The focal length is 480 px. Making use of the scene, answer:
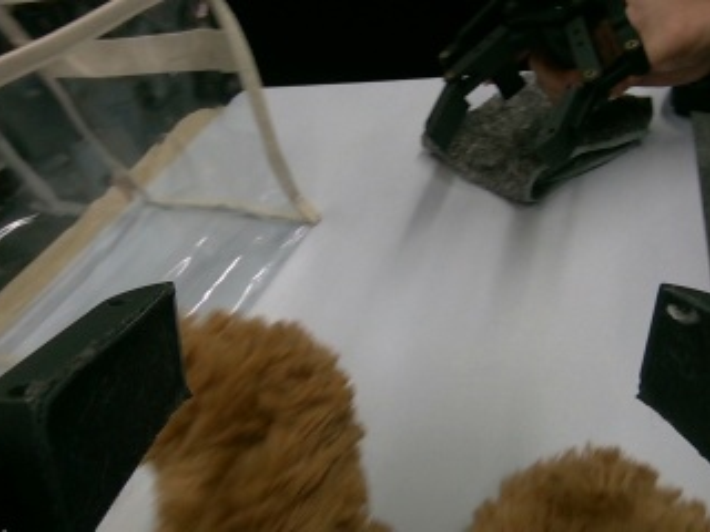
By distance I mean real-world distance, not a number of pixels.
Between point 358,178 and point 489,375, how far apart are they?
0.743 ft

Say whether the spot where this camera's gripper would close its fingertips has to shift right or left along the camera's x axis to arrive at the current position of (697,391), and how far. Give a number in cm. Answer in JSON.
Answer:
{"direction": "right", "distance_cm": 4.5}

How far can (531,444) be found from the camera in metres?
0.240

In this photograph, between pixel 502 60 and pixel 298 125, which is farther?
pixel 298 125

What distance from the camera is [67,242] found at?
46.4cm

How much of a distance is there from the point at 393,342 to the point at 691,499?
0.547ft

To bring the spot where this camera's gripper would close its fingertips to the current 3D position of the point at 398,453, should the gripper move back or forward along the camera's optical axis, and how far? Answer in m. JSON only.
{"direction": "forward", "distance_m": 0.141}

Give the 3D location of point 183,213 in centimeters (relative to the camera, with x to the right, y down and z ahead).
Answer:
(-16.3, -4.9, 46.2)

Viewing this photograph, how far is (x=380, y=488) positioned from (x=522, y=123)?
0.310 metres

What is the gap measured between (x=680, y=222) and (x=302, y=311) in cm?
26.0

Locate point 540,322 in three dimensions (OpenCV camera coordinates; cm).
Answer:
(11.1, 3.4, 28.6)

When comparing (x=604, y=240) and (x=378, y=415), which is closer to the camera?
(x=378, y=415)

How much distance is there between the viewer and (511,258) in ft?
1.069

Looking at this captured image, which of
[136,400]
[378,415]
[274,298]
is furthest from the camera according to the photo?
[274,298]

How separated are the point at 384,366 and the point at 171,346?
0.709 ft

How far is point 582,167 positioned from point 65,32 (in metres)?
0.337

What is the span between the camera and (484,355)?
0.281 metres

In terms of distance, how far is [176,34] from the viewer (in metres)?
0.326

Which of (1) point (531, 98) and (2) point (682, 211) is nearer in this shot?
(2) point (682, 211)

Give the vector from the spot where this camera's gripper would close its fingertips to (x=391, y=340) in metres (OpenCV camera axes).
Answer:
(0.011, 0.040, 0.192)

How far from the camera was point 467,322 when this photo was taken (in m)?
0.300

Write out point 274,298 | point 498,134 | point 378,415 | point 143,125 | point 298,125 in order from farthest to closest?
point 298,125 → point 143,125 → point 498,134 → point 274,298 → point 378,415

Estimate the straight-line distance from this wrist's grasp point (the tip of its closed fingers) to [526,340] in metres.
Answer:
0.193

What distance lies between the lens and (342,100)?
1.787 feet

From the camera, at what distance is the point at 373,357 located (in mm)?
299

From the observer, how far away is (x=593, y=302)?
11.27 inches

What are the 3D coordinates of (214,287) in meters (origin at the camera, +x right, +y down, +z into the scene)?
(-0.110, 0.017, 0.380)
